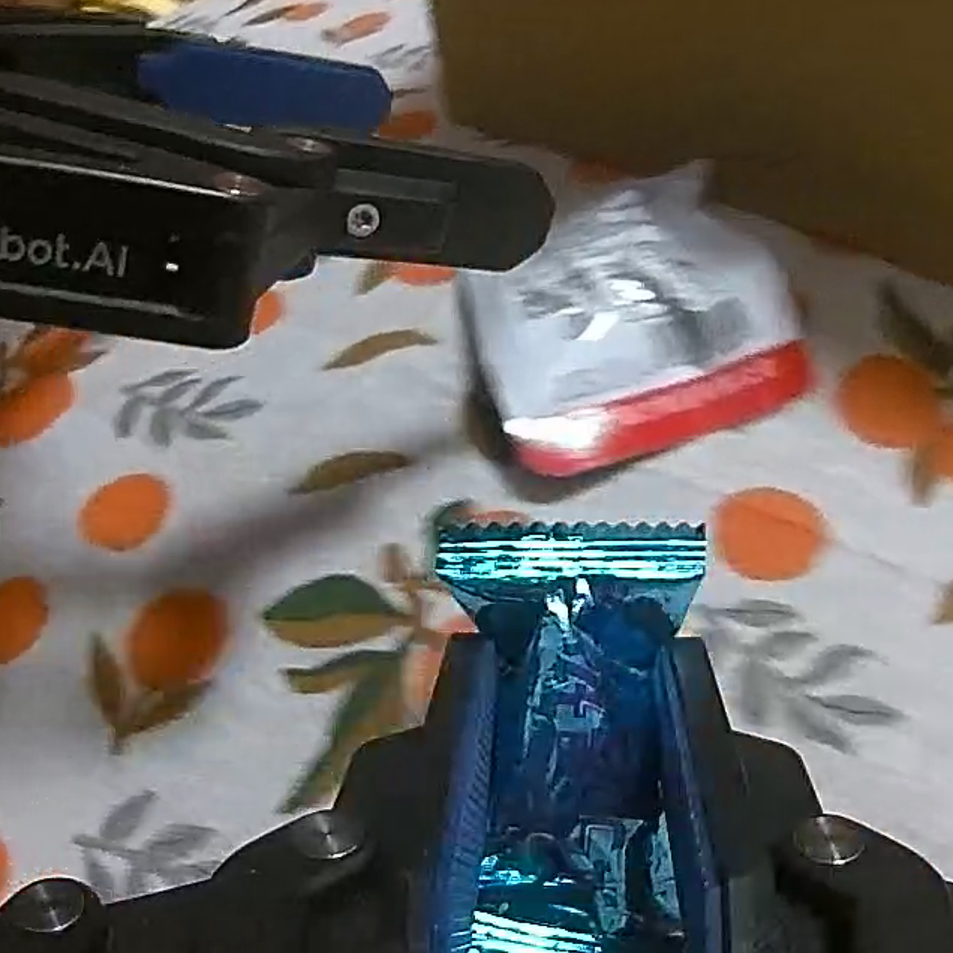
Okay, so there's the shiny blue snack packet @ <574, 749>. Is the pouch @ <642, 330> farther from the camera than that, or closer?
Farther.
is the pouch @ <642, 330> more than 120 millimetres across
No.
Considering only the image's vertical axis, to reach the pouch @ <642, 330>, which way does the shiny blue snack packet @ <574, 749> need to move?
Up.
In which horizontal direction must the pouch @ <642, 330> be translated to be centred in the frame?
Left.
